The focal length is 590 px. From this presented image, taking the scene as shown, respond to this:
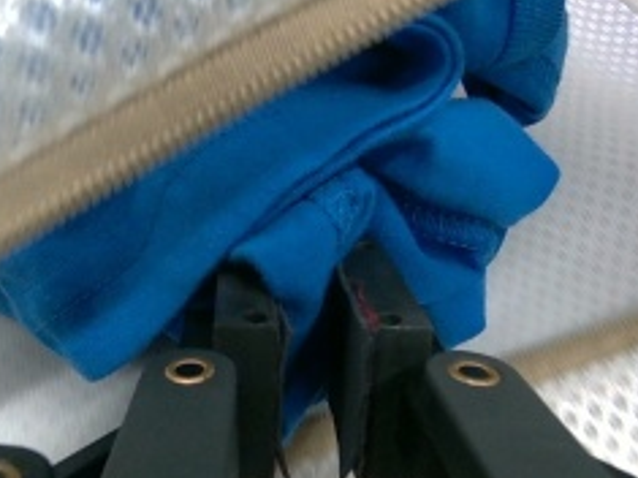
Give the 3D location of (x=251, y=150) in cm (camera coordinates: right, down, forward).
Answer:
(-1.1, -1.4, 9.1)

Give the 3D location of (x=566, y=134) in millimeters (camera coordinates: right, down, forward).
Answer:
(75, -32, 193)

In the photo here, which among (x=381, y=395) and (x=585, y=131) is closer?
(x=381, y=395)

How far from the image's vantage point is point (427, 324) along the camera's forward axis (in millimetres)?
79

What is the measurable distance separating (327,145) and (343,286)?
2.2 cm

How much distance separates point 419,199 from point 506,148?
0.017 m

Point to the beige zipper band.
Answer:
(112, 156)

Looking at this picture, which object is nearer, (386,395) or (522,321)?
(386,395)

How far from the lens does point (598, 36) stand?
0.710ft

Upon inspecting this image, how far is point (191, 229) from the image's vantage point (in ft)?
0.295

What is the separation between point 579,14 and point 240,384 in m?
0.203

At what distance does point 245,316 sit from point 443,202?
0.042 m

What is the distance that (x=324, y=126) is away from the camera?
9.2cm

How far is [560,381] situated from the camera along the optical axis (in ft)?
0.488

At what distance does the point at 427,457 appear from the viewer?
7.5cm

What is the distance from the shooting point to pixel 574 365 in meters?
0.152

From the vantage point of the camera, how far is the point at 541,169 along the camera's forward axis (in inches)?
4.30

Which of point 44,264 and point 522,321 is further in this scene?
point 522,321

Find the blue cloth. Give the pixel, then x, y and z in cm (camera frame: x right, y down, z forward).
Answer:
(343, 186), at (0.3, -0.8, 9.2)
